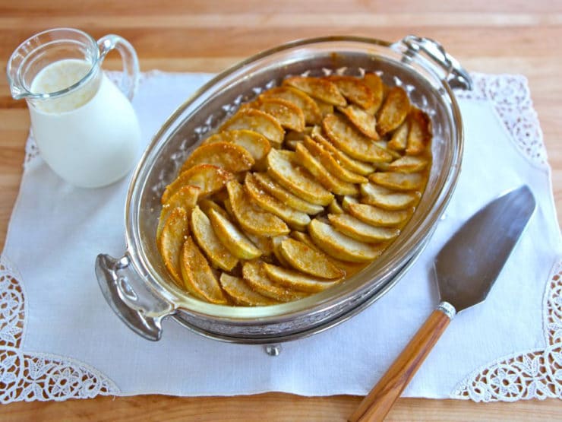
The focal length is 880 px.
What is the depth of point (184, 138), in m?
0.754
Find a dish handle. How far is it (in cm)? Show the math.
Position in the image: (131, 296)
Opposite edges: (98, 255), (161, 336)
Span in the image = sqrt((161 - 98)**2 + (336 - 255)**2) = 103 px
Actual span ~ 7.5 cm
Depth = focal length * actual span / span in the image = 880 * 7.5 / 103 = 64.1 cm
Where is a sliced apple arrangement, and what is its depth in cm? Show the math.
Position in the image: (295, 191)
Opposite edges: (170, 271), (423, 112)
Span in the image = sqrt((423 - 170)**2 + (271 - 112)**2) = 299 px
Actual span ~ 24.1 cm
Depth = focal length * actual span / span in the image = 880 * 24.1 / 299 = 70.9 cm
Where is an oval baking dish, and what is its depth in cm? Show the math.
Position in the image: (205, 115)
Opposite edges: (117, 312), (454, 60)
Span in the image = sqrt((454 - 117)**2 + (312 - 60)**2) = 421 px
Actual span ~ 34.0 cm
Depth = focal length * actual span / span in the image = 880 * 34.0 / 421 = 71.1 cm
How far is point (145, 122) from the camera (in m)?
0.842
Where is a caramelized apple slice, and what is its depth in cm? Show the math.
Position in the image: (342, 244)
Opposite edges: (308, 230), (376, 258)
Span in the image = sqrt((376 - 308)**2 + (258 - 230)**2) = 74 px
Actual span ~ 5.7 cm
Depth = focal length * actual span / span in the image = 880 * 5.7 / 74 = 67.8 cm
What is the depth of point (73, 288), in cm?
74.1
